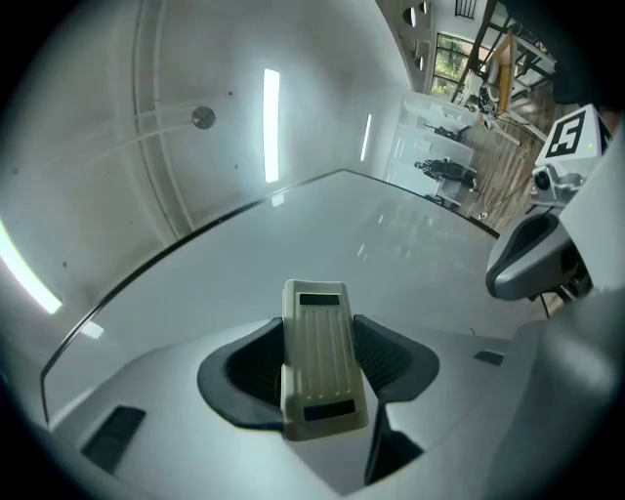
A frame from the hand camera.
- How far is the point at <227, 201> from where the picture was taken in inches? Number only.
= 85
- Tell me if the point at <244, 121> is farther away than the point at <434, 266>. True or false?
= True
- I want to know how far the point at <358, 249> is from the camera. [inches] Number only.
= 10
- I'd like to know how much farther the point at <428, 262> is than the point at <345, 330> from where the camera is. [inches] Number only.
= 6
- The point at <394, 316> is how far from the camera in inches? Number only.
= 7
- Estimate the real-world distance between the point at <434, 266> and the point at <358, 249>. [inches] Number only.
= 6
